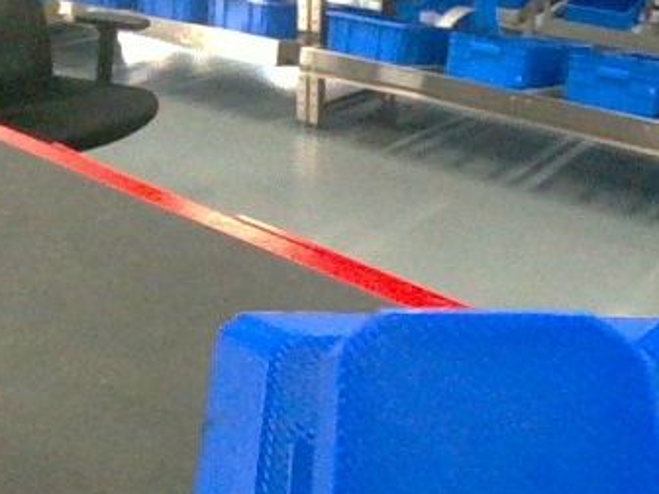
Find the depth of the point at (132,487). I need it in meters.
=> 0.39 meters
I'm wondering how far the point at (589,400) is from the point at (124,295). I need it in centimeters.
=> 54 centimeters
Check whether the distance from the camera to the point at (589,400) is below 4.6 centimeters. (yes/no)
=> No
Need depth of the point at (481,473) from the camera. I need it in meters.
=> 0.06 meters
